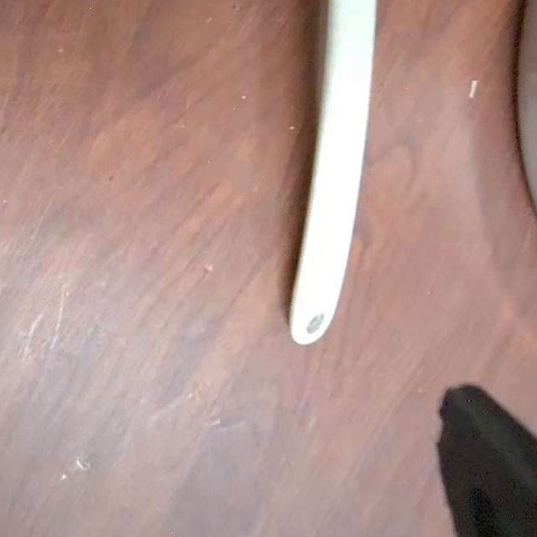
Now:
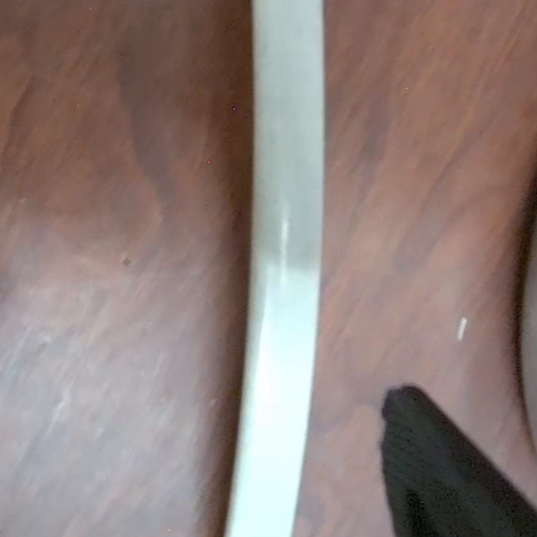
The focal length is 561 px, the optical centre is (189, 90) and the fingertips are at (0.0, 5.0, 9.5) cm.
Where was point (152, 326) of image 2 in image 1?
[251, 60]
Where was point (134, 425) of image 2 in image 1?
[236, 140]
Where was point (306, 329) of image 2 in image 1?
[365, 68]
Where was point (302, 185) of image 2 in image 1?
out of view
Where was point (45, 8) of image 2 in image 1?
out of view
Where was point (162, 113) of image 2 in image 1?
out of view
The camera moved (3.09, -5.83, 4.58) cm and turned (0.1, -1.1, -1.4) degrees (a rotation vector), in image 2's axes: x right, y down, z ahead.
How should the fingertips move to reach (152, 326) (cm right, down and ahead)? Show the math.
In image 1: (251, 60)
Lens distortion: small
Corrected for the turn = (251, 60) rotated by (-0.1, 1.1, 1.4) degrees = (263, 63)
Disparity in y = 63 - 326 = -263 px
Pixels from centre = 63 - 90 = -27 px
Depth = (focal length * move down - pixels from centre * move ahead) / disparity = (561 * (-5.83) - (-27) * 4.58) / (-263) = (-3270.63 - (-123.66)) / (-263) = -3146.97 / (-263) = 12.0 cm
Right of the camera ~ -0.8 cm
Down from the camera ~ 4.7 cm
From the fingertips = (right, down, depth) - fingertips = (-0.8, 4.7, 12.0) - (0.0, 5.0, 9.5) = (-0.8, -0.3, 2.5) cm
Between the fingers? no
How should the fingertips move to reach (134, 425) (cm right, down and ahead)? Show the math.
In image 1: (236, 140)
Lens distortion: small
Corrected for the turn = (236, 140) rotated by (-0.1, 1.1, 1.4) degrees = (246, 142)
Disparity in y = 142 - 425 = -283 px
Pixels from centre = 142 - 90 = 52 px
Depth = (focal length * move down - pixels from centre * move ahead) / disparity = (561 * (-5.83) - 52 * 4.58) / (-283) = (-3270.63 - 238.16) / (-283) = -3508.79 / (-283) = 12.4 cm
Right of the camera ~ -1.2 cm
Down from the camera ~ 6.9 cm
From the fingertips = (right, down, depth) - fingertips = (-1.2, 6.9, 12.4) - (0.0, 5.0, 9.5) = (-1.2, 1.9, 2.9) cm
Between the fingers? no
